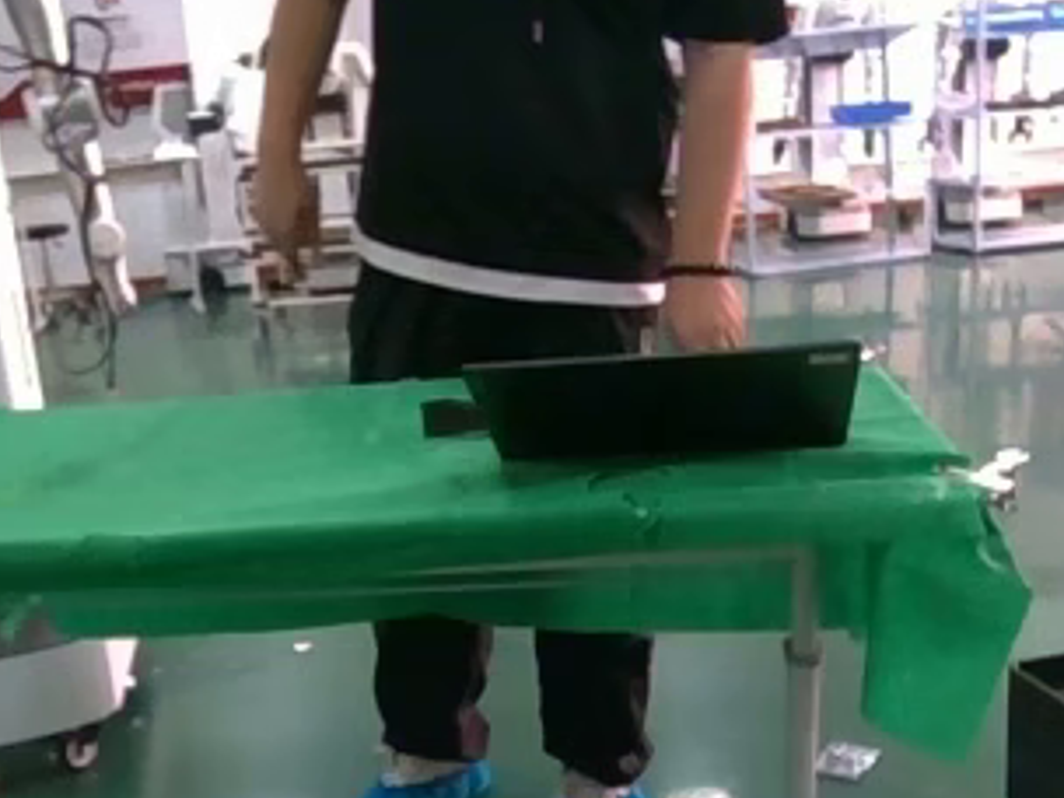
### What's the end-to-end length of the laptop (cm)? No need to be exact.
32

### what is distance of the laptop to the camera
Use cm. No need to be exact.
116

